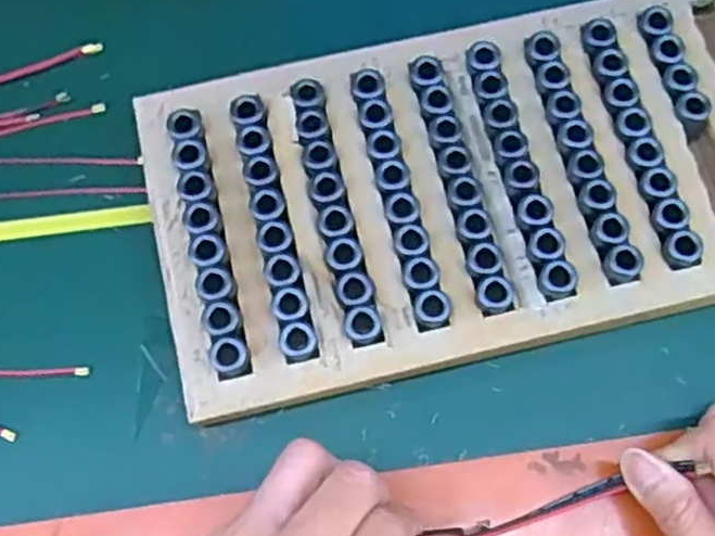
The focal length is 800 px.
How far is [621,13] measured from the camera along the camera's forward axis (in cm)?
42.5

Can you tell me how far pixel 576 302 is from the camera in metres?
0.373

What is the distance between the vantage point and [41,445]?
38.8cm

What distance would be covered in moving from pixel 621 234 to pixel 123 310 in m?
0.249

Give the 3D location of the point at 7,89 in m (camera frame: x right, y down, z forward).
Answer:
(-0.192, -0.097, 0.464)

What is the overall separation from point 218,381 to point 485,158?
171 mm

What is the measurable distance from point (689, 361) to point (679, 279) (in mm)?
44

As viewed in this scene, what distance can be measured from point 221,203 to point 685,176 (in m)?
0.232

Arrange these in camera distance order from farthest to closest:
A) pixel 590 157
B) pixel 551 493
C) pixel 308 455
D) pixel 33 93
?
1. pixel 33 93
2. pixel 590 157
3. pixel 551 493
4. pixel 308 455

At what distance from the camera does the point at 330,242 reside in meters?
0.386

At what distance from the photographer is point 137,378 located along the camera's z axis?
15.68 inches

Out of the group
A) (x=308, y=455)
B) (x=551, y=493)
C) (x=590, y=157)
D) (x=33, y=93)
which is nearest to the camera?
(x=308, y=455)

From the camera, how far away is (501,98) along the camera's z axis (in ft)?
1.335

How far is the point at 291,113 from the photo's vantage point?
0.412 metres

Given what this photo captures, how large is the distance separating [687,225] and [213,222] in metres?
0.228

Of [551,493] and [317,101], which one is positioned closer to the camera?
[551,493]

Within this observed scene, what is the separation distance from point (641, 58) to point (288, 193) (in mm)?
195

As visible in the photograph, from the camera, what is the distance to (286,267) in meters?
0.381

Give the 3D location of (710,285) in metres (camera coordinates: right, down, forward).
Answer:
(0.169, 0.008, 0.371)

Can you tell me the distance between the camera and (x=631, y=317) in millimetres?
373

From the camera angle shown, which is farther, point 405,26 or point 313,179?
point 405,26

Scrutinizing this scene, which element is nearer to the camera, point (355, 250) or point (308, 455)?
point (308, 455)

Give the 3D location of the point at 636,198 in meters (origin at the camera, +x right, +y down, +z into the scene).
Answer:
(0.137, -0.035, 0.386)
